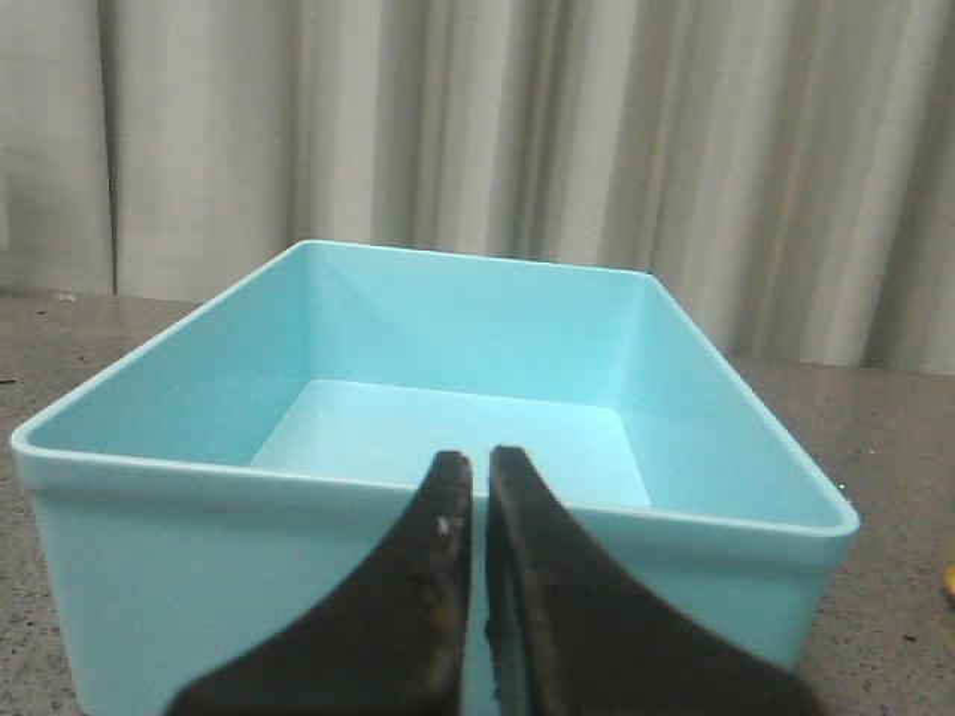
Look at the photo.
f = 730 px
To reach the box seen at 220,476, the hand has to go left.
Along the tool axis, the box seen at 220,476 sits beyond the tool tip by 8 centimetres.
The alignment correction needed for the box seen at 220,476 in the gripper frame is 7 centimetres left and 4 centimetres down.
